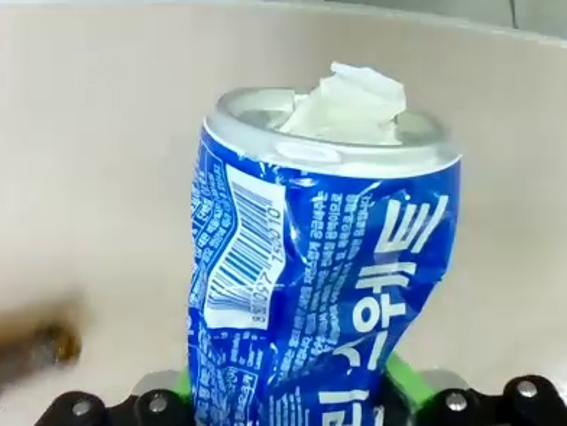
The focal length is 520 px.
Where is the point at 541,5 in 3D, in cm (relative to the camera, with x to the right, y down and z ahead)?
(55.5, -43.9, 94.9)

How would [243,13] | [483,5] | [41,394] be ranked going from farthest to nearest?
1. [483,5]
2. [41,394]
3. [243,13]

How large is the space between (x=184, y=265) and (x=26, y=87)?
12.0 cm

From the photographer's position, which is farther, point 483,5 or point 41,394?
point 483,5

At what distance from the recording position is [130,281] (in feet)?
0.872

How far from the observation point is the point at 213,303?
0.349ft

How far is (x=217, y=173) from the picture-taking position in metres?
0.102

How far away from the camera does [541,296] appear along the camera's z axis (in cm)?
25.1

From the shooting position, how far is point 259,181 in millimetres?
96

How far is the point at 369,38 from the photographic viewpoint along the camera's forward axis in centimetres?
20.9

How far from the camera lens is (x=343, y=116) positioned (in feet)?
0.350

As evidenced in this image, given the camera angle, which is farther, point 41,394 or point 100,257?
point 41,394

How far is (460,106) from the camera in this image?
21.7 centimetres

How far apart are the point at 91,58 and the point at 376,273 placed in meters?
0.180

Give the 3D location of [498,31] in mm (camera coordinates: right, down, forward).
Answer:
(94, -79, 203)

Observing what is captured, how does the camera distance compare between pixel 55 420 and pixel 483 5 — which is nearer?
pixel 55 420

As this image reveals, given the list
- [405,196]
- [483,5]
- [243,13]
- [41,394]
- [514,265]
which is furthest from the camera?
[483,5]

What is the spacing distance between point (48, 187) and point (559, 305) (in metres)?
0.278

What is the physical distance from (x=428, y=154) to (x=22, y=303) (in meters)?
0.267

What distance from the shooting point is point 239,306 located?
104 mm

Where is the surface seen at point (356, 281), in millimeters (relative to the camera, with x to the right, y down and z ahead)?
(14, 14, 101)

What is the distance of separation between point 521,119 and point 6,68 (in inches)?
9.79

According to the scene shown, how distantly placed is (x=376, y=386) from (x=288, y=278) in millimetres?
39
